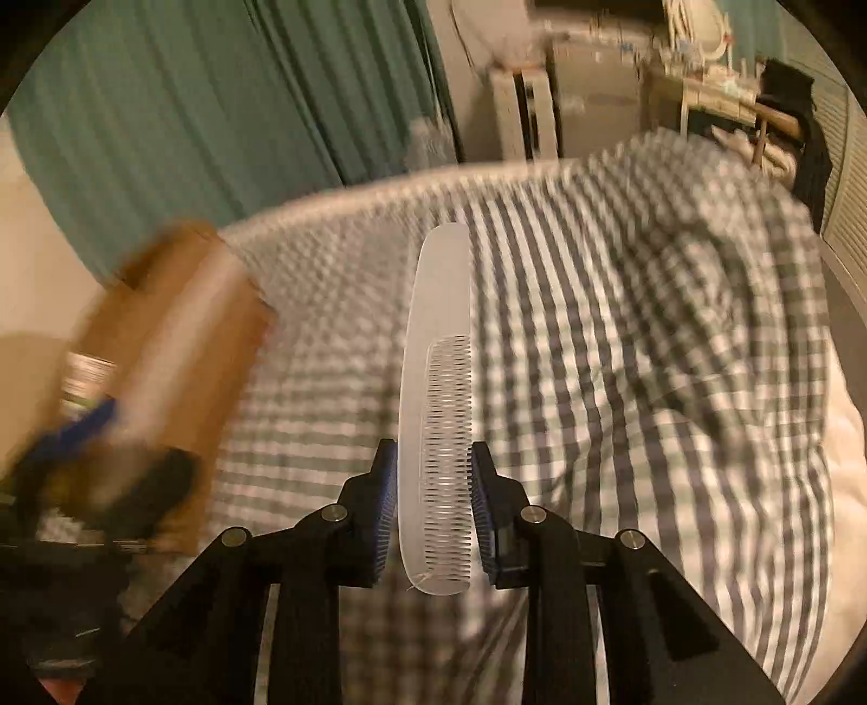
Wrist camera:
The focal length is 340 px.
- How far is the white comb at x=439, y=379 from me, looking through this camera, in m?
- 0.129 metres.
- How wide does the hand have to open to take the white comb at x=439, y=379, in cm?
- 2.6 centimetres.
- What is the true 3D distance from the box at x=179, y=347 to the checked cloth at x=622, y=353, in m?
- 0.314 metres.
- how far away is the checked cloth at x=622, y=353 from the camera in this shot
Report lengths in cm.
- 19.5 centimetres.
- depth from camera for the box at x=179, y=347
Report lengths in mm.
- 199 millimetres.
